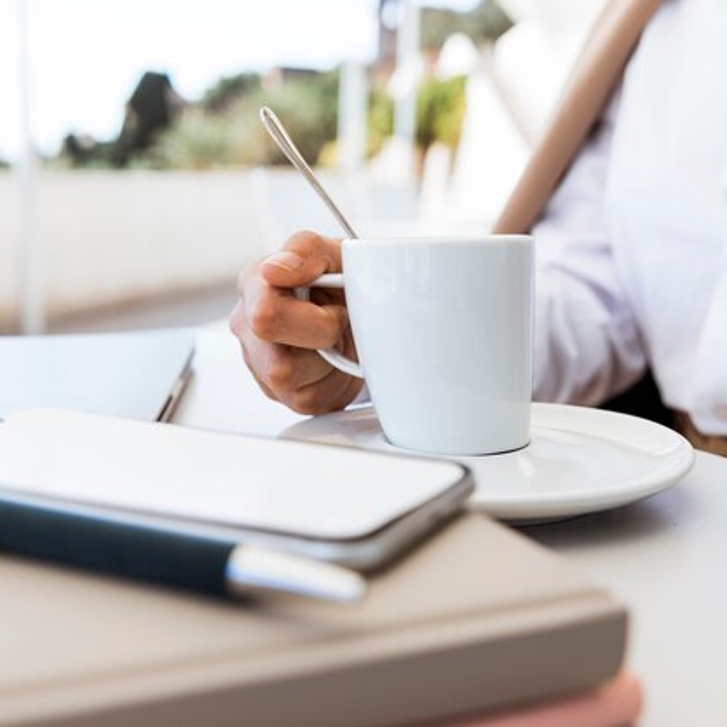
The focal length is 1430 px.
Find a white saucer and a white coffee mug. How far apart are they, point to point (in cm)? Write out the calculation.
White saucer: pixel (546, 464), depth ≈ 51.4 cm
White coffee mug: pixel (443, 339), depth ≈ 51.9 cm
Difference across the image ≈ 5.8 cm
Depth difference = 51.9 - 51.4 = 0.5 cm
Distance = √(difference across the image² + depth difference²) = √(5.8² + 0.5²) = 5.8 cm
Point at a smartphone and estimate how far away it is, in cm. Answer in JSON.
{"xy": [190, 483], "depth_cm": 39.0}
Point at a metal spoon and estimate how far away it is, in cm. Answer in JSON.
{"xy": [302, 164], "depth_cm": 58.5}
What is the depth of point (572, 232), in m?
0.853
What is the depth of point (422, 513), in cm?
37.6
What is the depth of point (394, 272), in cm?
51.4
